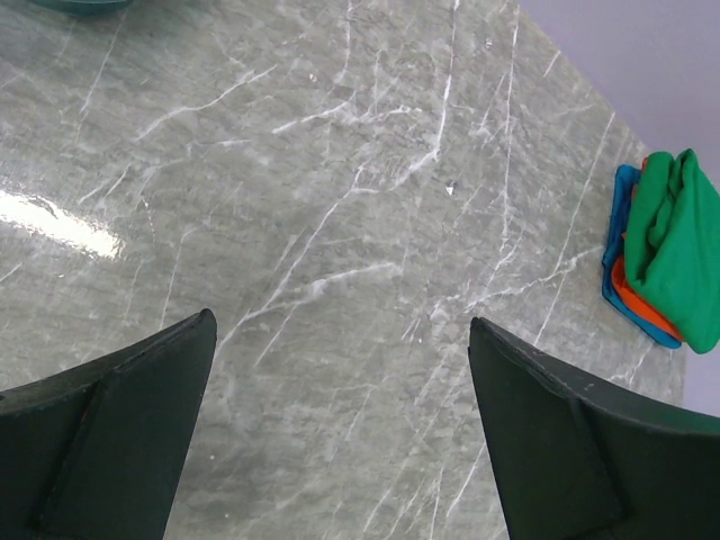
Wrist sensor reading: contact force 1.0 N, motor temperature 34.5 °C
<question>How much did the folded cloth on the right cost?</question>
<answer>I can't tell its price from the photo.</answer>
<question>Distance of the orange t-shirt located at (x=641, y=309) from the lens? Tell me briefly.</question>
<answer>Around 600 mm.</answer>
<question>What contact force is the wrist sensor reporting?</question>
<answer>1.0 N</answer>
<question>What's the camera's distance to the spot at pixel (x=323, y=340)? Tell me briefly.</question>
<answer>That's 366 mm.</answer>
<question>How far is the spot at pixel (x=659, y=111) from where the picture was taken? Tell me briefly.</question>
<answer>About 653 mm from the camera.</answer>
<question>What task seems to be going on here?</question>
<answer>It looks like folding cloth items and stacking them in a pile.</answer>
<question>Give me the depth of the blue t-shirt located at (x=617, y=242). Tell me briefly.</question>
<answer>That's 615 mm.</answer>
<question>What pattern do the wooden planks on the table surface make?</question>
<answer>The surface isn't wooden planks; it has a grey marble look with white veins.</answer>
